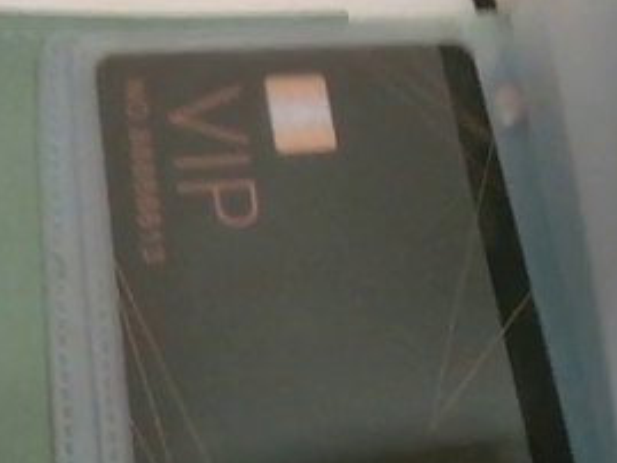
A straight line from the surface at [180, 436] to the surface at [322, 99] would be 4.9 cm long.
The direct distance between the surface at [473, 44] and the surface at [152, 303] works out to 6.2 cm.
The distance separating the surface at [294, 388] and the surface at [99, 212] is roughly 3.2 cm.
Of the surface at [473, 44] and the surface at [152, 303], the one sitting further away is the surface at [473, 44].
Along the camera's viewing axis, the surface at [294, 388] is 11.0 cm out.
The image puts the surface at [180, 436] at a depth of 10.5 cm.
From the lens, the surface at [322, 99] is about 12.3 cm away.
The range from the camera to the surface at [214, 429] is 10.6 cm.
